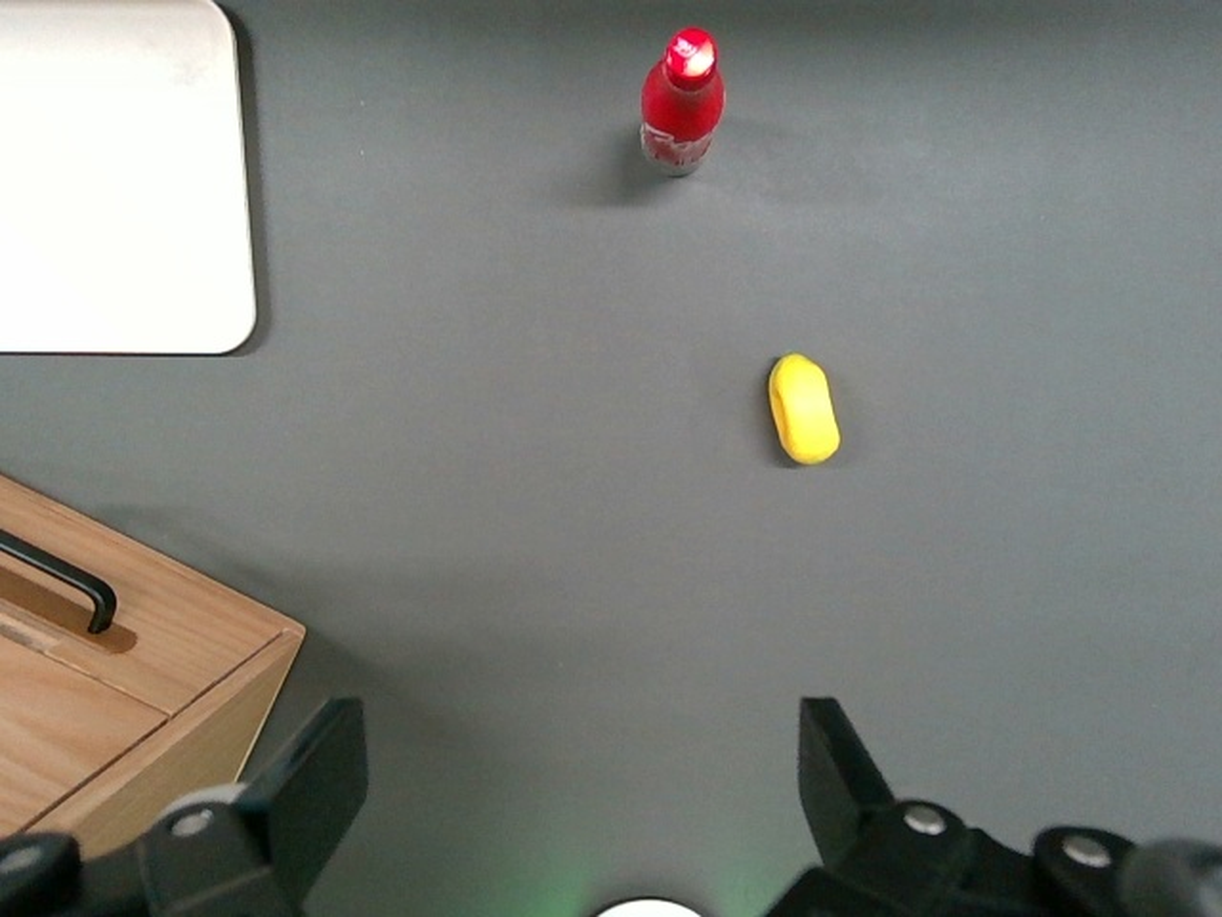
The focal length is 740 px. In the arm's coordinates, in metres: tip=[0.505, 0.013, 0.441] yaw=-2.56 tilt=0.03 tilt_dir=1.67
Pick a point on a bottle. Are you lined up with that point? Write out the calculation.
Bottle: pixel (684, 90)
Spot straight below the gripper: (617, 440)
Offset right in the image ≈ 0.044 m
Offset up in the image ≈ 0.212 m
Image right, in the arm's axes = (cos(yaw), sin(yaw)) = (cos(-2.56), sin(-2.56)) = (-0.836, -0.549)
Image up, in the arm's axes = (-sin(yaw), cos(yaw)) = (0.549, -0.836)
Move = offset right * image right + offset up * image up = 0.044 * (-0.836, -0.549) + 0.212 * (0.549, -0.836) = (0.080, -0.201) m
New position = tip + move = (0.505, 0.013) + (0.080, -0.201) = (0.585, -0.188) m
Length of the move = sqrt(0.080^2 + (-0.201)^2) = 0.216 m
Lined up (within 0.02 m)? 0.216 >= 0.02, so no
